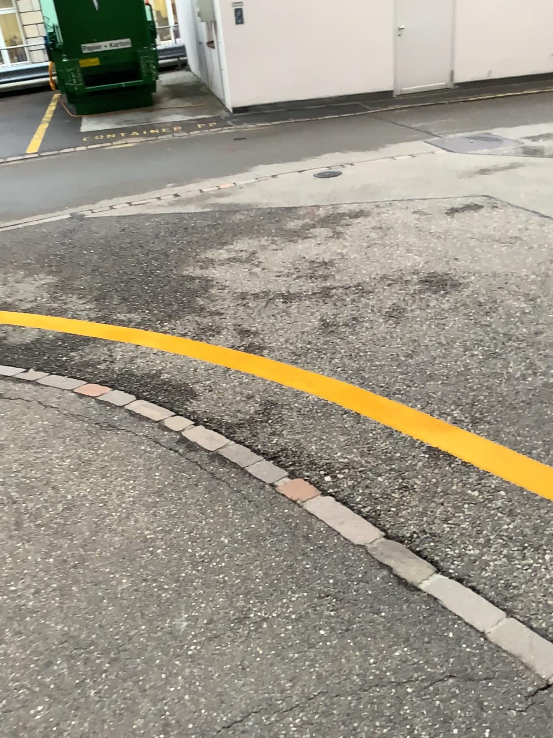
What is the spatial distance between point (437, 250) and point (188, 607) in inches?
124

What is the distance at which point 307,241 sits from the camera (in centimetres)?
467

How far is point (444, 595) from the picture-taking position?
1.74m

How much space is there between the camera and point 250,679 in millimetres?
1582

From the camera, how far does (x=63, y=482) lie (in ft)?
7.69

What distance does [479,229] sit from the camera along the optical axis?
4542 millimetres

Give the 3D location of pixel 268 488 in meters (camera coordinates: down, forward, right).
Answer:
(0.42, 2.22, -0.03)

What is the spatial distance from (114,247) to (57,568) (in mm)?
3453

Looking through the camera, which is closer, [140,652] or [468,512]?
[140,652]

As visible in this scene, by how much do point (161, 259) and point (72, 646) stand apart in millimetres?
3325

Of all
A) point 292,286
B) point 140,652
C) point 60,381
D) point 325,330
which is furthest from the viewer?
point 292,286

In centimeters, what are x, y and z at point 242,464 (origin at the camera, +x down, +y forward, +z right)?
(36, 237, -13)

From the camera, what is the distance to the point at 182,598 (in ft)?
5.97

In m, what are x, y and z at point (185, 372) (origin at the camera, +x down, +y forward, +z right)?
(0.02, 3.07, -0.44)

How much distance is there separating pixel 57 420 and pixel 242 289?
161cm

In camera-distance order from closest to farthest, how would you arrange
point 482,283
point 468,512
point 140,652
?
1. point 140,652
2. point 468,512
3. point 482,283

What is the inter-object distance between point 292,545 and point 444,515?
0.51m

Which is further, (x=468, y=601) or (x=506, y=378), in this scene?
(x=506, y=378)

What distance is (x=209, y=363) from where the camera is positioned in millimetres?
3125

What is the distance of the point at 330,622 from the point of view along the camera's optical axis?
170 centimetres

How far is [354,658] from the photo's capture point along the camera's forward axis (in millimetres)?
1601

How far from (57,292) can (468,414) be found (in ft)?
9.61

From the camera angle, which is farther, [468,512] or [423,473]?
[423,473]
